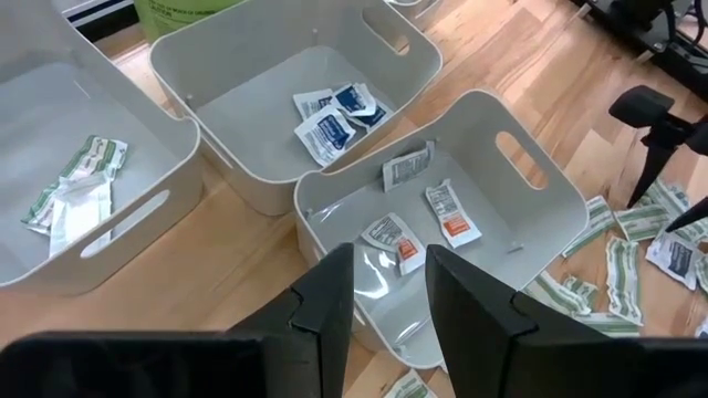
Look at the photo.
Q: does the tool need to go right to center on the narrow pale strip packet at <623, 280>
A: yep
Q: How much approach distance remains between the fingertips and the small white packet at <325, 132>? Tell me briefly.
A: 226 mm in the pointing direction.
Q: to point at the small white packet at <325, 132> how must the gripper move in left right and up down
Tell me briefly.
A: Shift it 38 mm left and 4 mm up.
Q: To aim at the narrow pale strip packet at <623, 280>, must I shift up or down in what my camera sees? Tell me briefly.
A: Head down to aim at the narrow pale strip packet at <623, 280>.
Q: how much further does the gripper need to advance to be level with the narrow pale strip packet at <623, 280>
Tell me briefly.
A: 202 mm from the fingertips.
